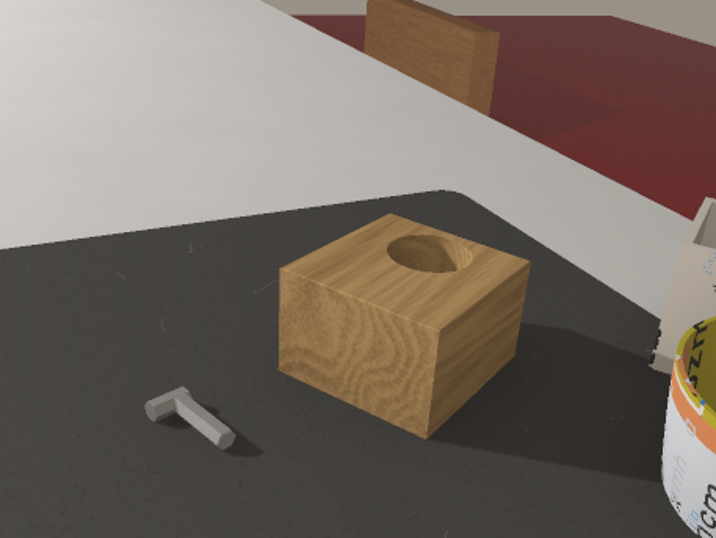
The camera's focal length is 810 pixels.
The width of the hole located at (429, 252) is 3.9 centimeters.
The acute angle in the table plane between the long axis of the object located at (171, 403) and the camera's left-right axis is 47°.
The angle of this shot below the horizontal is 27°.
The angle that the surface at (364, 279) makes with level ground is 0°.
